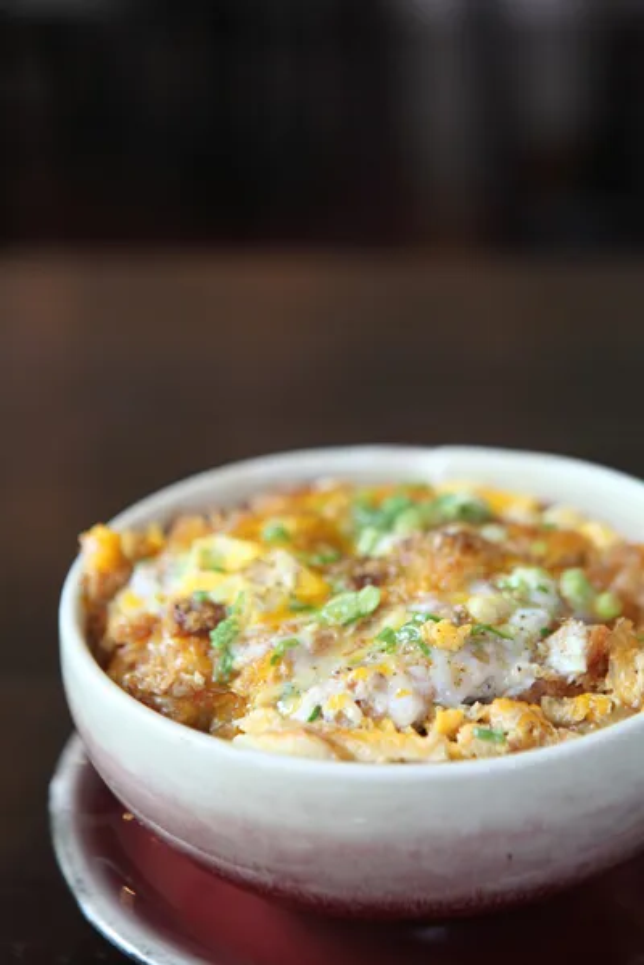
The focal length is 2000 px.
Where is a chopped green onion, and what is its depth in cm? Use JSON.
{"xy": [227, 639], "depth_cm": 43.6}
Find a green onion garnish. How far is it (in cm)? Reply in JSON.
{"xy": [350, 607], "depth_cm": 43.6}
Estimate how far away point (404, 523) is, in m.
0.486
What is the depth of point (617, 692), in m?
0.416
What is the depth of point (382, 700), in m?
0.406
